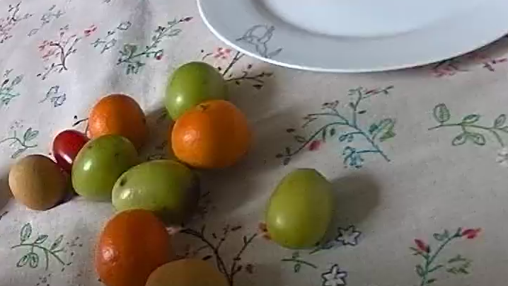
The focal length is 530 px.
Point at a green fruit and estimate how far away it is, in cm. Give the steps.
Pixel: (300, 207)
Edges: (294, 248), (305, 168)
Span in the image = √((305 − 294)² + (248 − 168)²) = 81 px
Real span ≈ 2.9 cm
Distance from the camera = focal length × real span ÷ span in the image = 530 × 2.9 ÷ 81 = 19.0 cm
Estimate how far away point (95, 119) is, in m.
0.246
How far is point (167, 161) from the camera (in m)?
0.214
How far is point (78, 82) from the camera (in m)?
0.309
